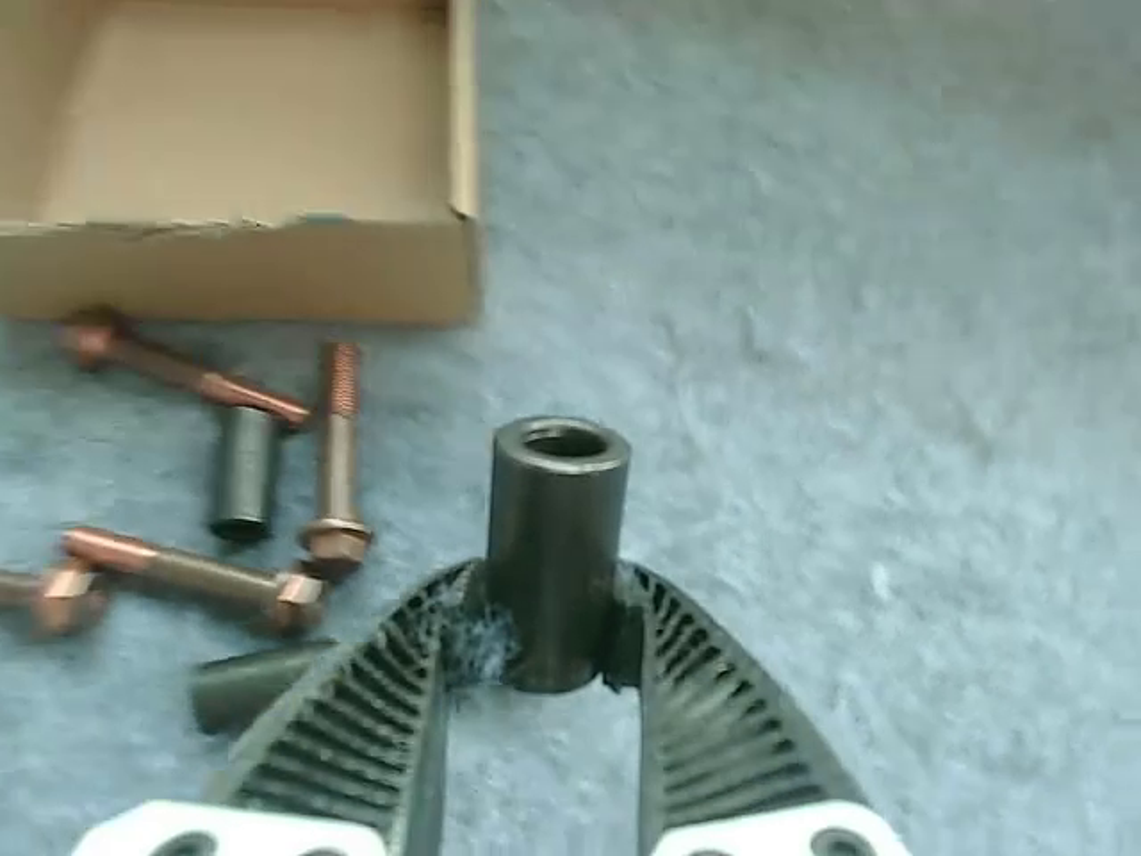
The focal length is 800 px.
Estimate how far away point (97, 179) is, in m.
0.275
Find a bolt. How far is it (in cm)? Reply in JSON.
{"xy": [287, 596], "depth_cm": 20.8}
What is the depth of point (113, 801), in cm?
19.9
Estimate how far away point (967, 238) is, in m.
0.295
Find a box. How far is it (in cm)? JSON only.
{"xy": [216, 159], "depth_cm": 28.2}
